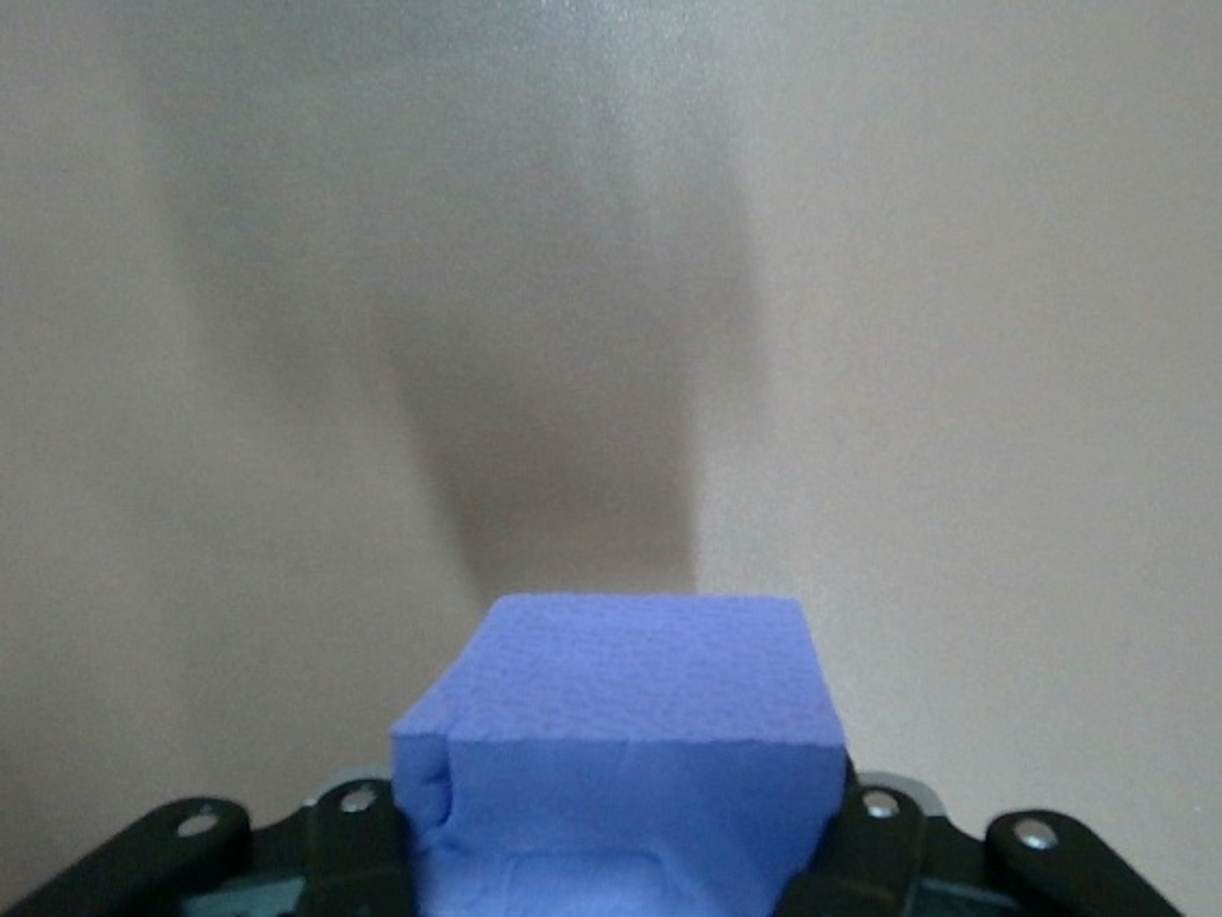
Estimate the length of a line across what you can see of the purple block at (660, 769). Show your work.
Actual span ≈ 5.9 cm
Opposite edges: (396, 769), (845, 769)
Apparent span = 845 − 396 = 449 px
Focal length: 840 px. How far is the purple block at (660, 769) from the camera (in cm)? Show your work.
Distance = focal length × actual span / apparent span = 840 × 5.9 / 449 = 11.0 cm
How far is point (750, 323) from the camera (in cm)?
22.9
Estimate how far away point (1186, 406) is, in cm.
24.4
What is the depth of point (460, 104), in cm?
21.3
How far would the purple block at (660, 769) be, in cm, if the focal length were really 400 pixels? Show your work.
Distance = focal length × actual span / apparent span = 400 × 5.9 / 449 = 5.3 cm
